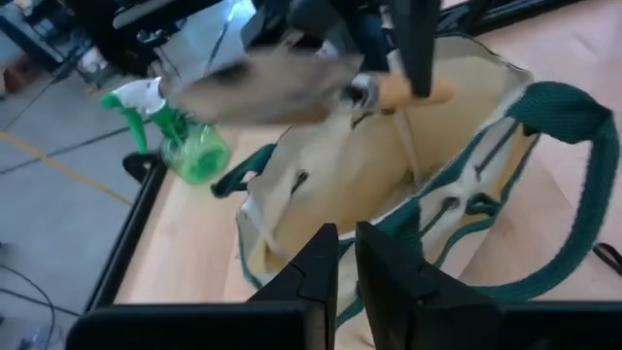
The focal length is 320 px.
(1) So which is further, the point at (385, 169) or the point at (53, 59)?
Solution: the point at (53, 59)
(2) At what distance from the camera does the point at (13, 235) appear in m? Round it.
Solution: 2.3 m
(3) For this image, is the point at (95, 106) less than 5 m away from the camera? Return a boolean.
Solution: true
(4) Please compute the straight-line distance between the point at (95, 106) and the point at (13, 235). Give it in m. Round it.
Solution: 1.6 m
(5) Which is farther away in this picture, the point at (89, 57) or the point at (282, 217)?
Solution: the point at (89, 57)
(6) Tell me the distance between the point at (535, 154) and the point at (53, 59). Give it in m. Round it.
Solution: 5.2 m
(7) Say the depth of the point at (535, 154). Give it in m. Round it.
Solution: 0.3 m
